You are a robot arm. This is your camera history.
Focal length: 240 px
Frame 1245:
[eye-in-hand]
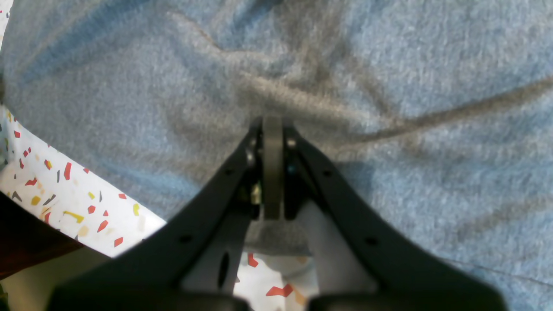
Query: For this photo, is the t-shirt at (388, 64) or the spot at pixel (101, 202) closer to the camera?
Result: t-shirt at (388, 64)
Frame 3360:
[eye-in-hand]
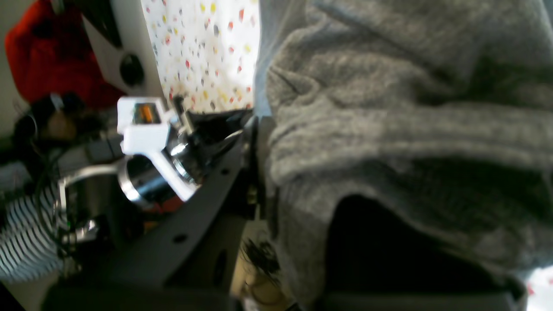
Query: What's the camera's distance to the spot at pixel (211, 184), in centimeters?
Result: 7.8
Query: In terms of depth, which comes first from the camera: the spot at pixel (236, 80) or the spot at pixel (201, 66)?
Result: spot at pixel (236, 80)
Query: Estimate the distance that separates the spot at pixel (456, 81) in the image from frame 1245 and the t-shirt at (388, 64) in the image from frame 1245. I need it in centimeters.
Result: 3.6
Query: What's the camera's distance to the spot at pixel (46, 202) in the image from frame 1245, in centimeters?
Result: 26.3
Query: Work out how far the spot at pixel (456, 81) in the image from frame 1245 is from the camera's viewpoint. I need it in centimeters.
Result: 12.5
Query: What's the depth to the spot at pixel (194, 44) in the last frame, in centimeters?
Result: 32.9
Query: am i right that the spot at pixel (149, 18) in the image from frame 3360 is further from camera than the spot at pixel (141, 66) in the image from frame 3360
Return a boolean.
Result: false
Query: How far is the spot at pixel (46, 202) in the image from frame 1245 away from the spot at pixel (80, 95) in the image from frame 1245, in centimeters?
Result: 13.8
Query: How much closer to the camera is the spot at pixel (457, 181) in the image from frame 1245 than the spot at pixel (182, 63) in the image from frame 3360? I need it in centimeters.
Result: 24.8
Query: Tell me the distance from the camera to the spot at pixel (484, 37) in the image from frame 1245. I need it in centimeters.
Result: 11.8
